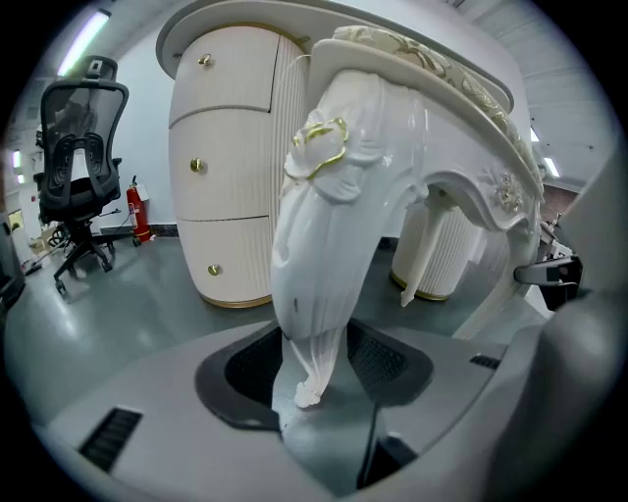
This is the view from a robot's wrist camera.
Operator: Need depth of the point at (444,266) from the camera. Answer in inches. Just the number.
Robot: 15.3
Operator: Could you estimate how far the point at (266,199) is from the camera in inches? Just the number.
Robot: 11.5
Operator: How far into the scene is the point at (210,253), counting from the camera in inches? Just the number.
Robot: 11.9
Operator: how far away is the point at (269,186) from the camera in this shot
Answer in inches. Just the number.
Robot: 11.1
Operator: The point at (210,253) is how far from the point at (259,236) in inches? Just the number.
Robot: 4.9
